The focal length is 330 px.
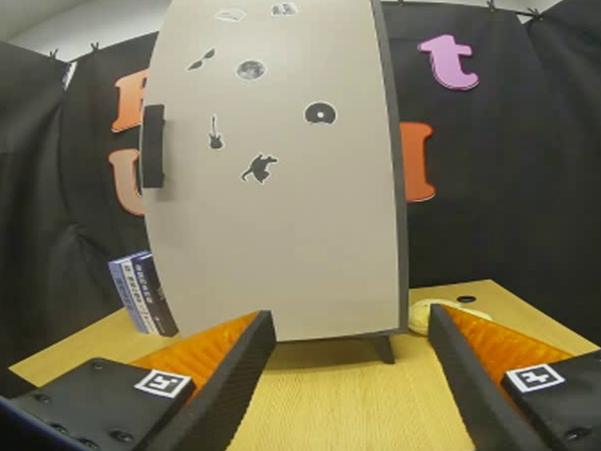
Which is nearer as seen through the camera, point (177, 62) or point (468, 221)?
point (177, 62)

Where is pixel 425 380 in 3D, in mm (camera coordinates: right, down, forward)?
(222, 342, 527)

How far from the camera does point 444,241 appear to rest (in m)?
1.08

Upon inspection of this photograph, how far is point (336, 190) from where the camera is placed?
46.7cm

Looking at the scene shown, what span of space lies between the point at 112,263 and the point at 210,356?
2.538 feet

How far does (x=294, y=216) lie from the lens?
0.47 m

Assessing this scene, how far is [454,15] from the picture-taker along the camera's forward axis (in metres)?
0.93

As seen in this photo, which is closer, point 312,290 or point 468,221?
point 312,290

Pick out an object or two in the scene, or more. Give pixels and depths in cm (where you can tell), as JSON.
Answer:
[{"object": "wooden table", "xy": [343, 412], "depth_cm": 46.9}, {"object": "black handle", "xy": [153, 146]}, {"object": "tall grey cabinet", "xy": [278, 171], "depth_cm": 46.0}]

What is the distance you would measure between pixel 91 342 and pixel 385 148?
3.054ft

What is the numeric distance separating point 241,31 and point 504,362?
558 mm

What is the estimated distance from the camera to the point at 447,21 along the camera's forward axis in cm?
94.4

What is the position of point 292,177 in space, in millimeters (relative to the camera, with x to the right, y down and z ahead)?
(-12, -78, 462)

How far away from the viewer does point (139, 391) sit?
0.259 ft

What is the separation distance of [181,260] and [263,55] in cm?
37.5

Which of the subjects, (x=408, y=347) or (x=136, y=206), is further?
(x=136, y=206)

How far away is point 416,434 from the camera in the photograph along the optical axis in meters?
0.39

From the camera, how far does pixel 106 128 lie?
3.724 ft
